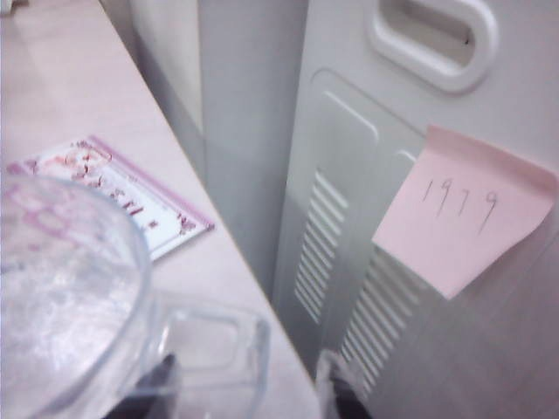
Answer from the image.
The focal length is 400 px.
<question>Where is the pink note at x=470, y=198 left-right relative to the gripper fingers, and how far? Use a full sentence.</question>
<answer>The TCP must translate sideways to align with the pink note at x=470, y=198, by 9.7 cm right.</answer>
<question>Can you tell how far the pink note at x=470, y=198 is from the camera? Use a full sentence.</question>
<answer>The pink note at x=470, y=198 is at a depth of 19.2 cm.</answer>
